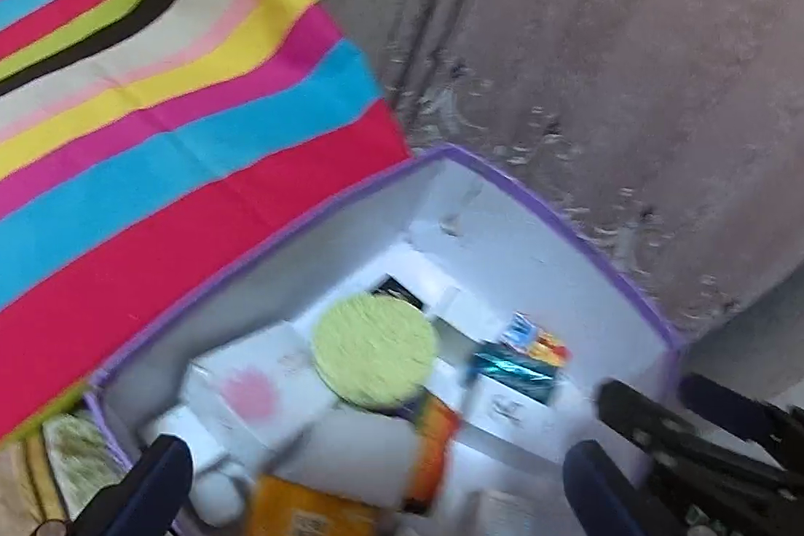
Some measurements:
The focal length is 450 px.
For the round green sponge at [374, 349] to end up at the striped cloth at [83, 100], does it shift right or left?
Left
With the gripper camera view in mind, would the round green sponge at [374, 349] be narrower than 4 centimeters? (yes/no)
No
To get to the round green sponge at [374, 349], what vertical direction in the photo does the striped cloth at [83, 100] need to move in?
Down
